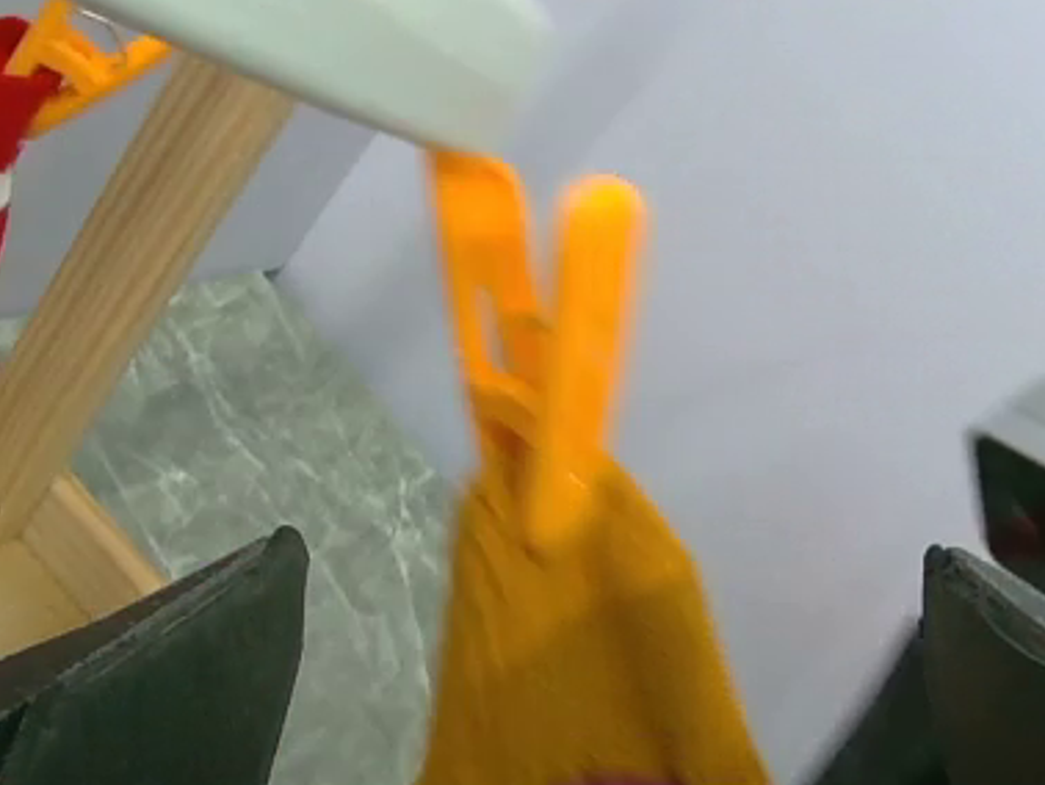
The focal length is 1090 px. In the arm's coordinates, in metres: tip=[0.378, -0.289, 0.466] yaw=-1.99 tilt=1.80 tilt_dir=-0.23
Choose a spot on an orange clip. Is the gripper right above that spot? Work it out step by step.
Orange clip: pixel (543, 402)
Going straight down, the gripper lands at: (470, 701)
Error right in the picture ≈ -0.017 m, after correcting for the viewing angle (in raw pixels, the point is right of the landing spot)
Error up in the picture ≈ 0.020 m
Picture right, in the arm's axes = (cos(yaw), sin(yaw)) = (cos(-1.99), sin(-1.99)) = (-0.407, -0.913)
Picture up, in the arm's axes = (-sin(yaw), cos(yaw)) = (0.913, -0.407)
Move = error right × picture right + error up × picture up = -0.017 × (-0.407, -0.913) + 0.020 × (0.913, -0.407) = (0.025, 0.007) m
Target = tip + move = (0.378, -0.289) + (0.025, 0.007) = (0.403, -0.282) m
Distance to move = √(0.025² + 0.007²) = 0.026 m
Lined up (within 0.02 m)? 0.026 ≥ 0.02, so no
